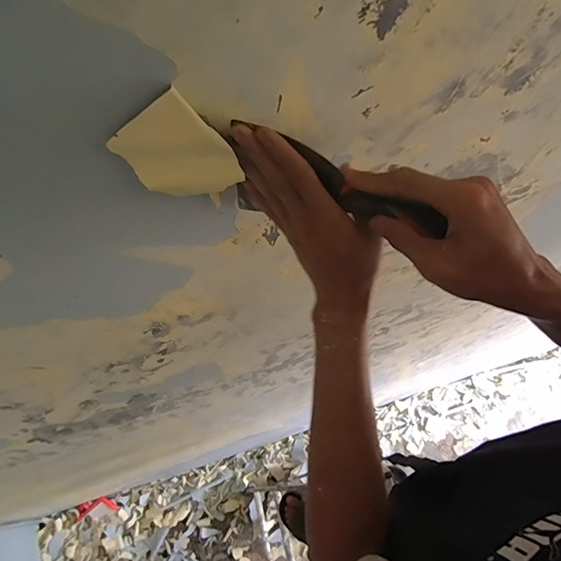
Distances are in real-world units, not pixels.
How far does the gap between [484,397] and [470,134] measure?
2.530m

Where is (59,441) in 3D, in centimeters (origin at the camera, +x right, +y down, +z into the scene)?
(-49.1, 35.7, 87.4)

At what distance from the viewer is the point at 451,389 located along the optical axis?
2.485 metres

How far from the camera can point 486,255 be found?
0.267 metres

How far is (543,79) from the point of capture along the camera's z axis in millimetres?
347

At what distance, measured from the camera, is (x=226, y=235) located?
401mm

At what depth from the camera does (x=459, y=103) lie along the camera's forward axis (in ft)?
1.120

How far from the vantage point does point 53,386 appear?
0.596 m

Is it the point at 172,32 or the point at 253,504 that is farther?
the point at 253,504

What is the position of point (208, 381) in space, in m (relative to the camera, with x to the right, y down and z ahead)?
(-0.154, 0.216, 0.843)

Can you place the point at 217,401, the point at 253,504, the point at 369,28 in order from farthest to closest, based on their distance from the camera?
the point at 253,504
the point at 217,401
the point at 369,28

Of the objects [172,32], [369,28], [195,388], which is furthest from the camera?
[195,388]

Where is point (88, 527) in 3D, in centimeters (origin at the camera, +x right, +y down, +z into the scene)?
(-97.8, 126.0, 200.8)

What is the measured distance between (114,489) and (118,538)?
0.245m

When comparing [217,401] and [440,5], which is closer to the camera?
[440,5]

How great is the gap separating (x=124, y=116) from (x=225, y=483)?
229.9 cm

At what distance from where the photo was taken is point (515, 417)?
8.063ft

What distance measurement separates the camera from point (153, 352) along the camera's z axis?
59.8cm

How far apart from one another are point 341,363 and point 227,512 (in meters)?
2.177

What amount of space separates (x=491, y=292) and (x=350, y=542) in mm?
236

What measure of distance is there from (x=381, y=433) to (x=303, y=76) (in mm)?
2375

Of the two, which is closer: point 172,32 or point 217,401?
point 172,32

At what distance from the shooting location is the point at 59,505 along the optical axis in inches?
76.33
